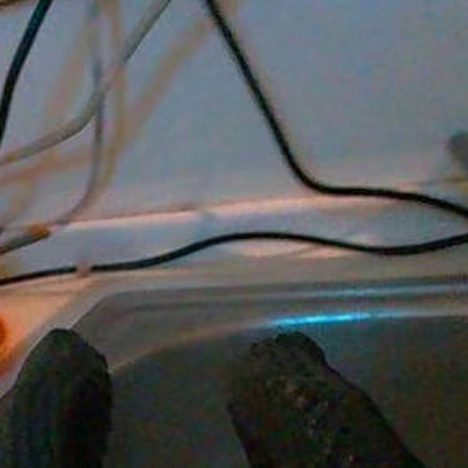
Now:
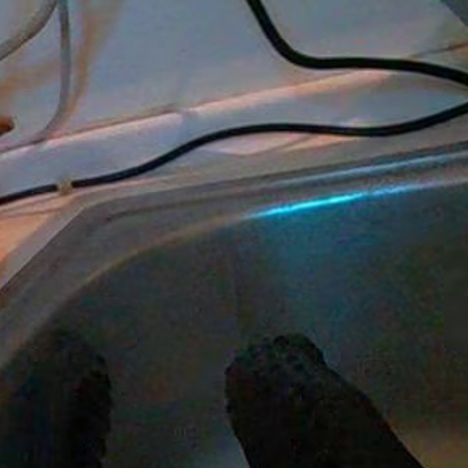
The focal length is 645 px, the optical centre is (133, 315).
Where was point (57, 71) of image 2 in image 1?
[87, 164]
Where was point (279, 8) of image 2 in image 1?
[300, 131]
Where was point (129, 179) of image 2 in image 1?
[146, 269]
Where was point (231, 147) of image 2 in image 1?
[244, 248]
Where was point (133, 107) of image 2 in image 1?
[155, 202]
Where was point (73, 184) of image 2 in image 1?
[92, 268]
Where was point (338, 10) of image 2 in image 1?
[353, 138]
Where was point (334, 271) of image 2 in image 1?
hidden
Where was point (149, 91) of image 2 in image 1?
[172, 189]
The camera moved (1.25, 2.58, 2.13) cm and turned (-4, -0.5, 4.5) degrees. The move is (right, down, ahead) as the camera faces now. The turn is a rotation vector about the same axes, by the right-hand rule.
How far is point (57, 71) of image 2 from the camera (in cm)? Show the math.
Same point in image 1: (87, 164)
Lens distortion: small
Without the rotation = (87, 164) rotated by (4, 0.5, -4.5) degrees = (78, 120)
Disparity in y = 120 − 71 = 49 px
Pixels from centre = 120 − 315 = -195 px
Depth = (focal length × move down − pixels from centre × move ahead) / disparity = (645 × 2.58 − (-195) × 2.13) / 49 = (1664.1 − (-415.35)) / 49 = 2079.45 / 49 = 42.4 cm
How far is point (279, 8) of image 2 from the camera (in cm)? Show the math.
Same point in image 1: (300, 131)
Lens distortion: small
Without the rotation = (300, 131) rotated by (4, 0.5, -4.5) degrees = (293, 68)
Disparity in y = 68 − 8 = 60 px
Pixels from centre = 68 − 315 = -247 px
Depth = (focal length × move down − pixels from centre × move ahead) / disparity = (645 × 2.58 − (-247) × 2.13) / 60 = (1664.1 − (-526.11)) / 60 = 2190.21 / 60 = 36.5 cm
